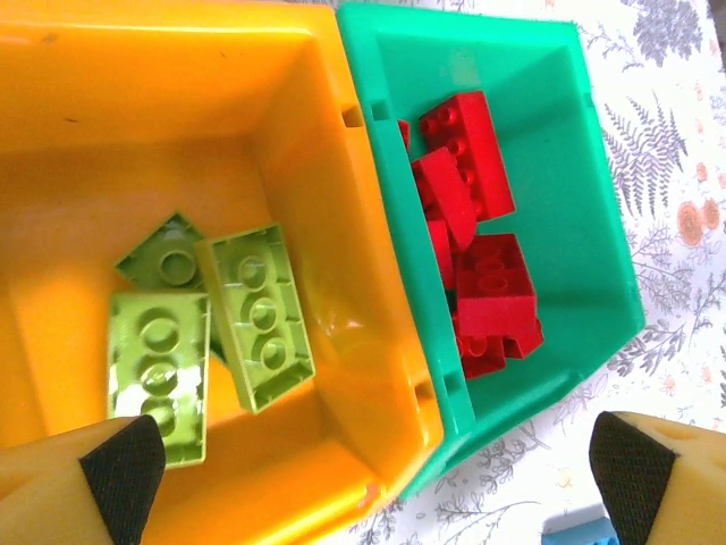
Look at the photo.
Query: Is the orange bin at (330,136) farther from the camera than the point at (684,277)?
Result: No.
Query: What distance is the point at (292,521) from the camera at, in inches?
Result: Looking through the camera, the point at (292,521) is about 5.9 in away.
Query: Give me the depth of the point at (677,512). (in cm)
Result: The z-distance from the camera to the point at (677,512) is 6.9 cm.
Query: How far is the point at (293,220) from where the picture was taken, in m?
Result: In camera coordinates, the point at (293,220) has a depth of 0.180 m.
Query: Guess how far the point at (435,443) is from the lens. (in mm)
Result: From the viewpoint of this photo, the point at (435,443) is 143 mm away.
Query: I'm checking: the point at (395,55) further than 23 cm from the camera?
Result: No.
